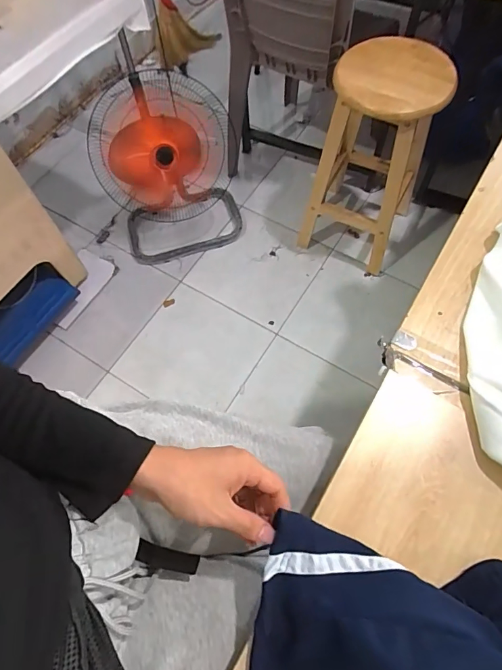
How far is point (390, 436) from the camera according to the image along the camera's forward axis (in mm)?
483

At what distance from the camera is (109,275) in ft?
5.252

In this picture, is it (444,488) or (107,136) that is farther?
(107,136)

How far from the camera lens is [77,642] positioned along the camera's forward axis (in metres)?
0.337

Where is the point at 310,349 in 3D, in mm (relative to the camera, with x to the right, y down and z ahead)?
(198, 49, 1419)

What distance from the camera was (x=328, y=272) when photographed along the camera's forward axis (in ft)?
5.081

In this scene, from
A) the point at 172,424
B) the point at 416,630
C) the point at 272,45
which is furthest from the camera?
the point at 272,45

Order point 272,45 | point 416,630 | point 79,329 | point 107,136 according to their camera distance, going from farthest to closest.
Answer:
point 107,136, point 79,329, point 272,45, point 416,630

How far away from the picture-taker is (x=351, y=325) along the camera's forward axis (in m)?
1.439

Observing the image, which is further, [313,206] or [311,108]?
[311,108]

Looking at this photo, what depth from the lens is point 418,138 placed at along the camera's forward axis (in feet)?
4.353

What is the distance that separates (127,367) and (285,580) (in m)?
1.124

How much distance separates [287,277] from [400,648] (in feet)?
4.246

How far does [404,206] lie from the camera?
162.0 centimetres

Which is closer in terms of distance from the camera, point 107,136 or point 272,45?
point 272,45

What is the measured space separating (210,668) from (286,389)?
1034 millimetres

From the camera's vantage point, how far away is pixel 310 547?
1.350 feet

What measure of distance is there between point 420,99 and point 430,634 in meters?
1.064

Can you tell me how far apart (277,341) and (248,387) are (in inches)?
7.38

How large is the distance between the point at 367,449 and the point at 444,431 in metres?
0.092

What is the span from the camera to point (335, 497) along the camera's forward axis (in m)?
0.451

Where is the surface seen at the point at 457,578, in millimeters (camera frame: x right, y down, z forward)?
(202, 237, 413)

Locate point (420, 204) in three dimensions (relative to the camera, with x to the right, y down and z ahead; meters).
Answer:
(0.668, -0.513, 1.668)
